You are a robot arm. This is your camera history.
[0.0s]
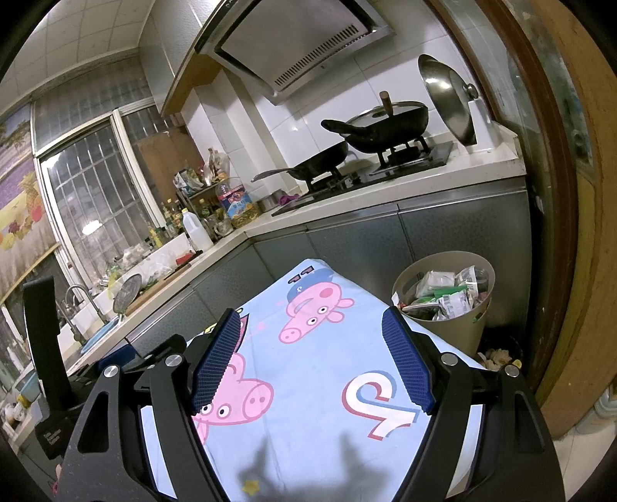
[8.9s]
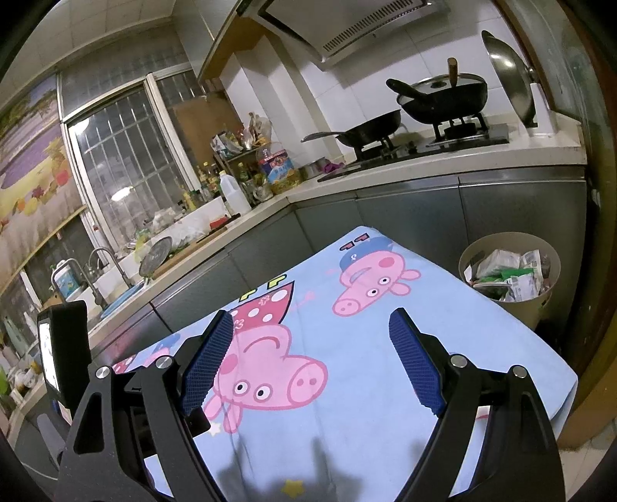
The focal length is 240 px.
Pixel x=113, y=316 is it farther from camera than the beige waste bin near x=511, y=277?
Yes.
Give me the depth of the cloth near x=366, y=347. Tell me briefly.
30.6 cm or so.
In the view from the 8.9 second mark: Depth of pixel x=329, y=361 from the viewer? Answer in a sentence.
It's 31.4 cm away.
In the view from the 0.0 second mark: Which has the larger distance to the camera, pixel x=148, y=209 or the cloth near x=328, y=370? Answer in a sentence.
It would be pixel x=148, y=209.
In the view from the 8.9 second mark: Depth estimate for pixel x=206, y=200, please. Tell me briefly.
Close to 138.0 cm.
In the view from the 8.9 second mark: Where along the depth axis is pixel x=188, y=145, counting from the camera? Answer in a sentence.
It's roughly 133.9 cm from the lens.
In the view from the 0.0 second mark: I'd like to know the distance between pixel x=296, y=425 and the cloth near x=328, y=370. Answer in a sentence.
It comes to 9.8 cm.
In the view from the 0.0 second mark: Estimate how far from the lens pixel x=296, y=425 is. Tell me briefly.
About 26.4 cm.
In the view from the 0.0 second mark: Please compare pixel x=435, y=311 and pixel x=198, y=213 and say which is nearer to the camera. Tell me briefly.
Going with pixel x=435, y=311.
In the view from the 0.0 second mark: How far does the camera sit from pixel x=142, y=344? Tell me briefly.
Maybe 73.1 cm.
